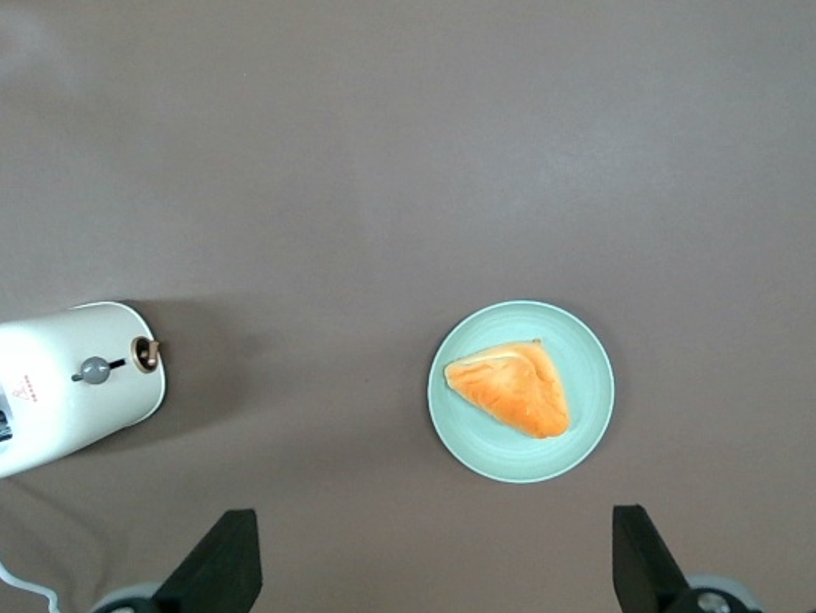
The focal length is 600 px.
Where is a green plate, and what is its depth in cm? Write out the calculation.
Position in the image: (498, 451)
Edges: (428, 391), (613, 391)
Span in pixels = 613 - 428 = 185 px
Actual span ≈ 19.9 cm
Distance from the camera = focal length · actual span / span in pixels = 600 · 19.9 / 185 = 64.5 cm
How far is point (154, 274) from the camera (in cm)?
65.1
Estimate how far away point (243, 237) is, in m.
0.65
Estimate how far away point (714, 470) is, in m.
0.67
